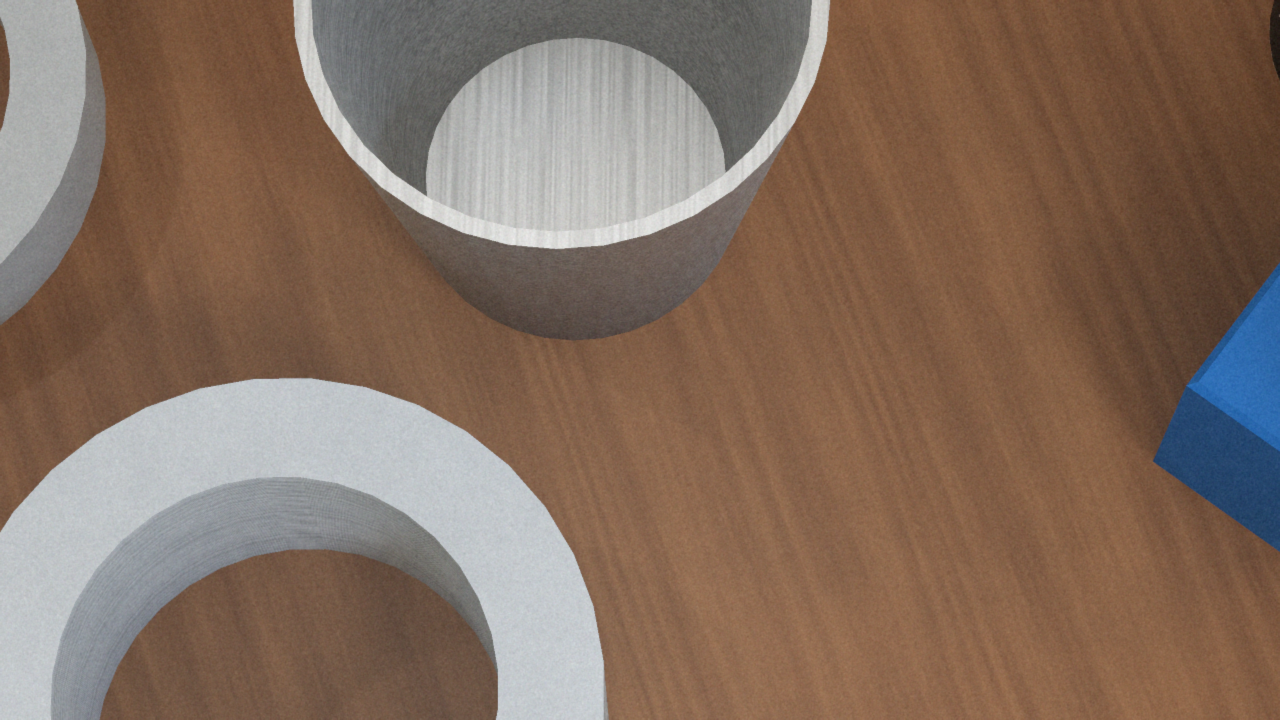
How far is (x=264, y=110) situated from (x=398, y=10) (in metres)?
0.05

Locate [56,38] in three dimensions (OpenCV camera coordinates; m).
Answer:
(-0.109, -0.060, 0.667)

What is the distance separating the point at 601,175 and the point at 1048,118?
87 mm

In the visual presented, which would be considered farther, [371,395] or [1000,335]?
[1000,335]

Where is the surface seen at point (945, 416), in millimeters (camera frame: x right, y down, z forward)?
(57, 11, 668)

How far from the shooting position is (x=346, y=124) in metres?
0.59

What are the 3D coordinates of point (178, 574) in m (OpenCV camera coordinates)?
(-0.084, 0.039, 0.649)

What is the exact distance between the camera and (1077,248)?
2.224 ft

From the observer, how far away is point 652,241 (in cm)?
59.3

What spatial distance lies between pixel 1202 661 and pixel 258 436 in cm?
17.8

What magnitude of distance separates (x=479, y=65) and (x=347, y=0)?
6.7 cm

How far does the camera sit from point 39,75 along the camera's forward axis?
0.67 meters

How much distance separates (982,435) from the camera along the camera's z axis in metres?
0.67

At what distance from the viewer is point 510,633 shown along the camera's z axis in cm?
60.6

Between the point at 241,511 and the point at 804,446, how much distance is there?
0.11 m

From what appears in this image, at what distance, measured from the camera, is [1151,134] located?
2.247ft

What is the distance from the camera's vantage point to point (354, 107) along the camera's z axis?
0.62m

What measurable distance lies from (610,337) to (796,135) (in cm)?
5.4

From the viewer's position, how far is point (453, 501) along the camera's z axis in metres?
0.61
